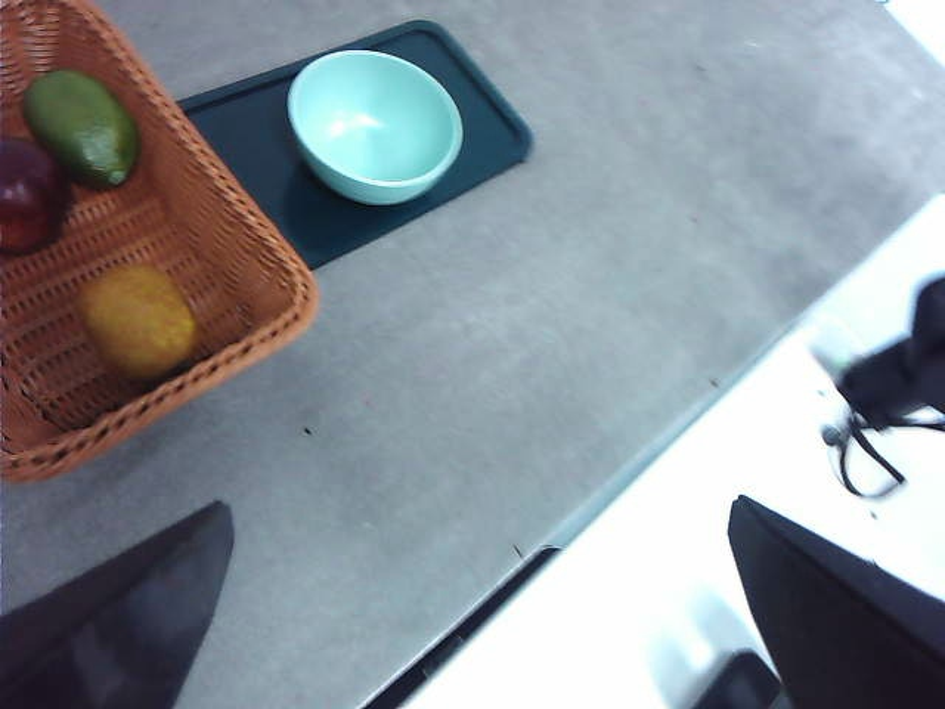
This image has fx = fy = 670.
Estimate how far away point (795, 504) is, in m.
0.517
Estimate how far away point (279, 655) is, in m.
0.377
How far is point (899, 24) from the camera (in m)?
0.872
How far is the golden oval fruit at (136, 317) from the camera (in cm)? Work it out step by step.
Physical size ≈ 6.7 cm
Opposite edges: (108, 270), (170, 371)
Apparent size = sqrt((170 - 108)^2 + (371 - 270)^2) = 119 px
Distance = focal length * physical size / apparent size = 670 * 6.7 / 119 = 37.7 cm
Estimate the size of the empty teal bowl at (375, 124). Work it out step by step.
Physical size ≈ 12.2 cm
Opposite edges: (311, 63), (433, 185)
Apparent size = sqrt((433 - 311)^2 + (185 - 63)^2) = 173 px
